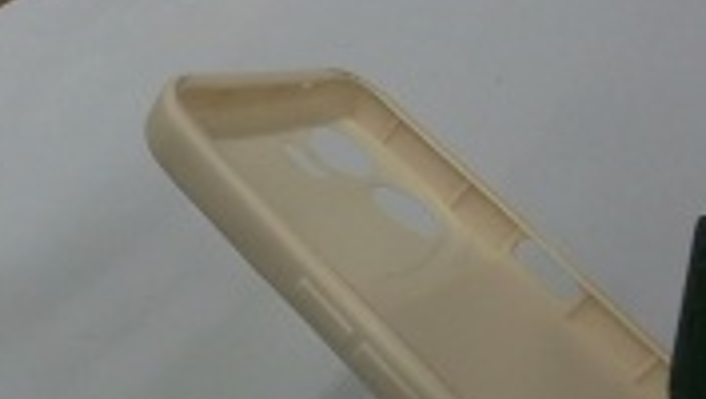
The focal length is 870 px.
### The spot at <552, 349> vs the spot at <464, 145>: is the first one farther from the camera? Reply YES or NO.
NO

### Could you estimate how far the spot at <45, 273> is from the camera (inches)? No need to be exact. Just the number.
12

### Assess if the spot at <412, 257> is at a larger distance from the camera than the spot at <668, 213>. Reply YES or NO.
NO

### what is distance of the spot at <552, 189> to the camera
Report lengths in inches. No need to be exact. Just the number.
14

### What's the depth to the spot at <360, 221> (inches)? No need to be exact. Just the number.
7

### Distance from the spot at <552, 189> to the spot at <45, 273> (inches)? No need to be exact. Just the number.
8

### Estimate, in the real 3D scene, the distance from the spot at <464, 145> to the spot at <552, 349>. Report lengths in inches. No need to be exact. Just the number.
7

